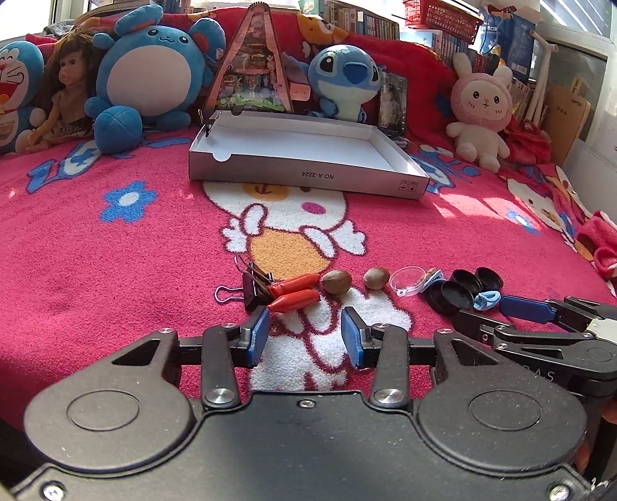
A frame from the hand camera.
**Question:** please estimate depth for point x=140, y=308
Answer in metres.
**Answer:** Looks like 0.167 metres.

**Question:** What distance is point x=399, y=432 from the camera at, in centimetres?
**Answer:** It's roughly 4.7 centimetres from the lens.

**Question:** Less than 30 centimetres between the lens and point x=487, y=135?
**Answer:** nope

